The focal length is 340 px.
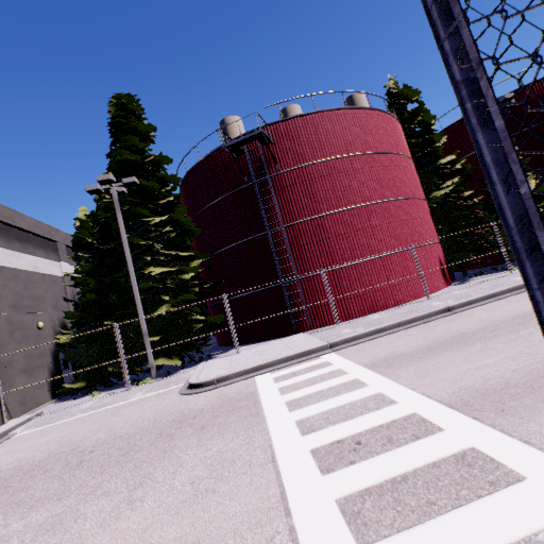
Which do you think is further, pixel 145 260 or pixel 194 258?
pixel 194 258

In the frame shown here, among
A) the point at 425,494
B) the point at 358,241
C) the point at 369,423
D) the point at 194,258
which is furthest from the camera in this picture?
the point at 194,258

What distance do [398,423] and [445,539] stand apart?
2458 mm

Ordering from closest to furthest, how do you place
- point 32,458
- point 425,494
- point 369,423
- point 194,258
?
point 425,494 < point 369,423 < point 32,458 < point 194,258

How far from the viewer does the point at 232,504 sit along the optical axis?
15.4 feet

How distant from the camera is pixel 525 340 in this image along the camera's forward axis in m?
7.70

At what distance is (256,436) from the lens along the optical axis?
673cm

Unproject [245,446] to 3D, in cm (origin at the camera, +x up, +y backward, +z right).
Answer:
(-314, -638, -46)

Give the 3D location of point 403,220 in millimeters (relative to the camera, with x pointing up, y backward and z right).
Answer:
(3180, -20287, 7982)

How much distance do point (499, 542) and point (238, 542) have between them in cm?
256

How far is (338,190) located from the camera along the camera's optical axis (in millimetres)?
19282

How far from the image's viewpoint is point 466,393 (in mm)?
5889

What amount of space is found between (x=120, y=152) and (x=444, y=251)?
22654 mm

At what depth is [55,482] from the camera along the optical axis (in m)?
7.36

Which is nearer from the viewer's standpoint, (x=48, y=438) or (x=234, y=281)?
(x=48, y=438)

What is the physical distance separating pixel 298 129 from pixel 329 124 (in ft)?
6.43

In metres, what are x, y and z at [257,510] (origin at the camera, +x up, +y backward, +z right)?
(-2.92, -4.38, -0.17)

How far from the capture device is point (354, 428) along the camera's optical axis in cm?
582

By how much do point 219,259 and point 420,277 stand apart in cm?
1208

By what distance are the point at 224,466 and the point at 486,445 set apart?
153 inches

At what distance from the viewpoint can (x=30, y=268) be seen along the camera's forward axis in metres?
20.5

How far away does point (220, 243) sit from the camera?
2176cm

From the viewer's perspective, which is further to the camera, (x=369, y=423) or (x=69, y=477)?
(x=69, y=477)
